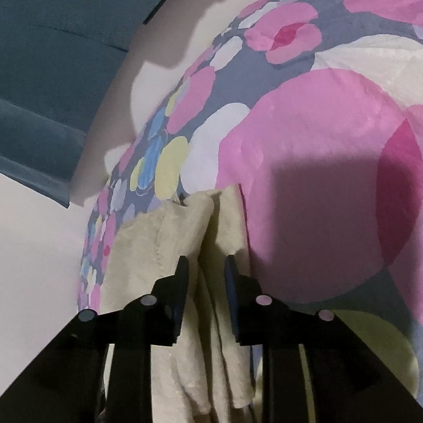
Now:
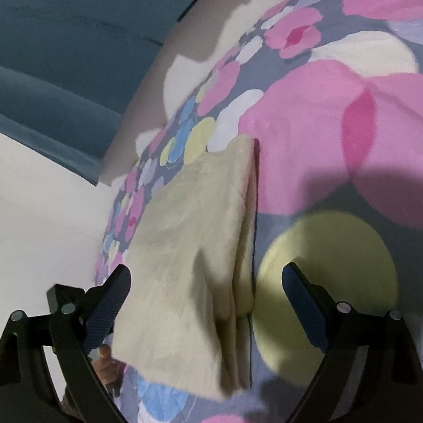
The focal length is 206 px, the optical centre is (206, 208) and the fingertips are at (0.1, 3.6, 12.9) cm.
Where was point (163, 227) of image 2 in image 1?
[128, 290]
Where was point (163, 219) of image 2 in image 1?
[128, 280]
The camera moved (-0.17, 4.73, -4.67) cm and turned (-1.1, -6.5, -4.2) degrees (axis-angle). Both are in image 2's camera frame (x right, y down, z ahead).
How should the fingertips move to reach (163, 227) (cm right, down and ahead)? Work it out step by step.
In image 1: (128, 290)
Lens distortion: too large to triangulate
Depth by eye ~ 24.7 cm
Right of the camera = (x - centre x) * depth / focal length = (163 - 206) * 24.7 / 206 = -5.2 cm
Down from the camera = (y - centre y) * depth / focal length = (227 - 208) * 24.7 / 206 = 2.3 cm
Offset = (right, down, depth) - fingertips = (-5.2, 2.3, 24.7) - (0.1, 3.6, 12.9) = (-5.3, -1.3, 11.8) cm
Would closing now pinch that exact spot? no
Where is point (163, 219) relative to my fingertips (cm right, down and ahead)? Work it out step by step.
In image 1: (128, 280)
Lens distortion: too large to triangulate
Depth by eye ~ 26.0 cm
Right of the camera = (x - centre x) * depth / focal length = (163 - 206) * 26.0 / 206 = -5.4 cm
Down from the camera = (y - centre y) * depth / focal length = (219 - 208) * 26.0 / 206 = 1.4 cm
Offset = (right, down, depth) - fingertips = (-5.4, 1.4, 26.0) - (0.1, 3.6, 12.9) = (-5.5, -2.2, 13.1) cm
Would closing now pinch that exact spot? no
